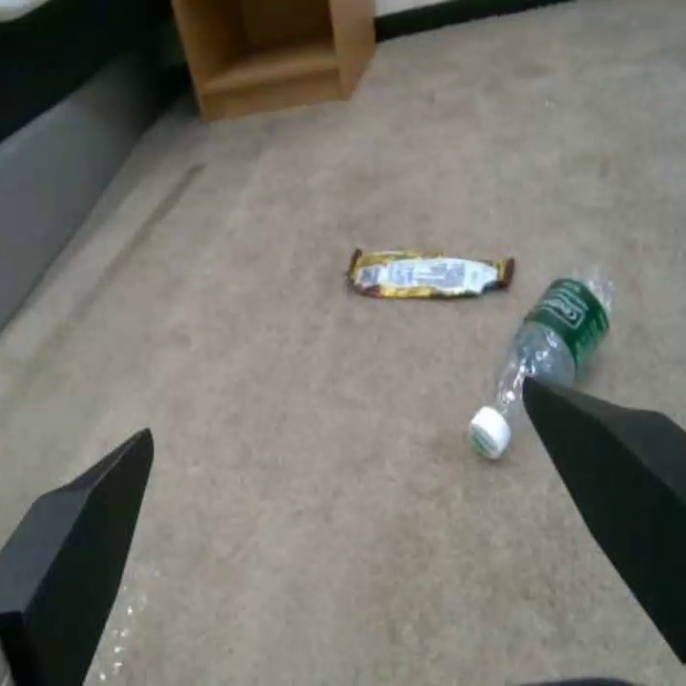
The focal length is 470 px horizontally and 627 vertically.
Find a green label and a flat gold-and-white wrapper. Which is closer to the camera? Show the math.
Green label: at (569, 310), depth ~ 40.2 cm
Flat gold-and-white wrapper: at (429, 275), depth ~ 56.1 cm
Comparison: 40.2 < 56.1
Answer: green label
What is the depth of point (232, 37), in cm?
123.1
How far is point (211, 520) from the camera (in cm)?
43.2
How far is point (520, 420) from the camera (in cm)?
40.7
